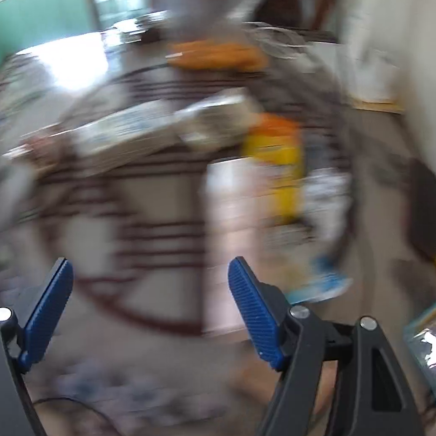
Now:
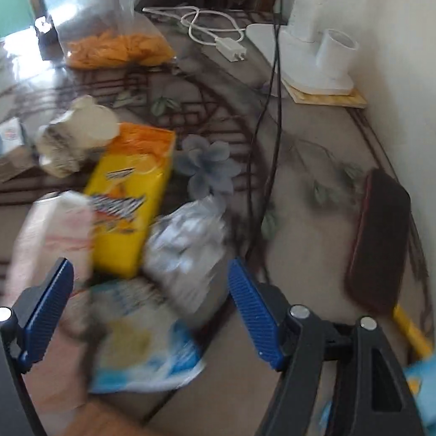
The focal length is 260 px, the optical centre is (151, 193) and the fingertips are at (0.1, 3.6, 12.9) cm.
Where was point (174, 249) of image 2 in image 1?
[324, 199]
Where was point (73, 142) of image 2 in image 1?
[227, 122]
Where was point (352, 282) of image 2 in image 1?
[411, 234]
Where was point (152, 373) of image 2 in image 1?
[312, 292]
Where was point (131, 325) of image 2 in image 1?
[292, 259]
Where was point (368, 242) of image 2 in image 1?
[417, 208]
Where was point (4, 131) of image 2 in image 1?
[147, 110]
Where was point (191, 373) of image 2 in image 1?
[342, 286]
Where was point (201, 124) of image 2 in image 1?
[298, 120]
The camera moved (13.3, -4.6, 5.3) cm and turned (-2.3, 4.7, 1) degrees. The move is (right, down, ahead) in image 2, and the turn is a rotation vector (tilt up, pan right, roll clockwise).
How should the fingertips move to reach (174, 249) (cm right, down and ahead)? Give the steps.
In image 1: (324, 199)
Lens distortion: too large to triangulate
Estimated depth ≈ 17.3 cm
Right of the camera = (x − centre x) × depth / focal length = (174 − 151) × 17.3 / 260 = 1.5 cm
Down from the camera = (y − centre y) × depth / focal length = (249 − 193) × 17.3 / 260 = 3.7 cm
From the fingertips = (right, down, depth) − fingertips = (1.5, 3.7, 17.3) − (0.1, 3.6, 12.9) = (1.4, 0.1, 4.4) cm
If I closed now, would that point be between the fingertips? no
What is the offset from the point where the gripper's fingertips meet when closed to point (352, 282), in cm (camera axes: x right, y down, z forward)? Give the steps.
In image 1: (411, 234)
Lens distortion: too large to triangulate
Estimated depth ≈ 17.8 cm
Right of the camera ≈ 18.8 cm
Down from the camera ≈ 8.3 cm
From the fingertips = (right, down, depth) − fingertips = (18.8, 8.3, 17.8) − (0.1, 3.6, 12.9) = (18.7, 4.7, 4.9) cm
If I closed now, would that point be between the fingertips? no
